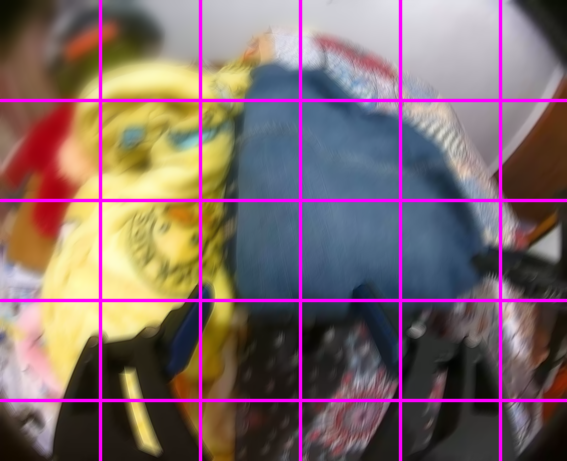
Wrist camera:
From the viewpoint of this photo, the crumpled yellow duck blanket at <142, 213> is 16 centimetres away.
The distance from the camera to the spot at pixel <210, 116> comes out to 19 centimetres.
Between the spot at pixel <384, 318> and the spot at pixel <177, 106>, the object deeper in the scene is the spot at pixel <177, 106>.
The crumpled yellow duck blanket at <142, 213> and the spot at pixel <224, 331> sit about 12 centimetres from each other.
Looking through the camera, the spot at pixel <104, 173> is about 18 centimetres away.
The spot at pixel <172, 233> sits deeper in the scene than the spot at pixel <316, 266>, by 6 centimetres.
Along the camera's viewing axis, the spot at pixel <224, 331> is 15 centimetres out.
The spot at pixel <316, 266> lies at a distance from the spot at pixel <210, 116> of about 18 centimetres.
